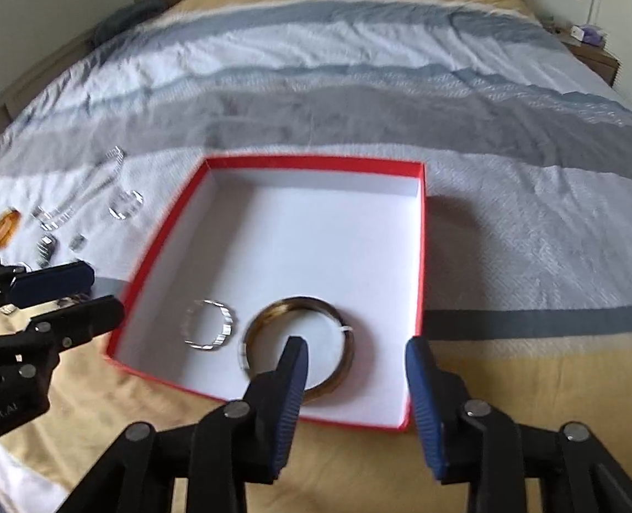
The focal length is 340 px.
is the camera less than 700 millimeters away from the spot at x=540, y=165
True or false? True
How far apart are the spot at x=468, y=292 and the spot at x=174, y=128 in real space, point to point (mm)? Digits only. 408
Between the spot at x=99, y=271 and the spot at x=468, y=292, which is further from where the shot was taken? spot at x=99, y=271
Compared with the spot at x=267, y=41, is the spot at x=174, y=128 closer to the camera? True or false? True
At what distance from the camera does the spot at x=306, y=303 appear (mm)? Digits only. 233
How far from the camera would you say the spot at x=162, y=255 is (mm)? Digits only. 257
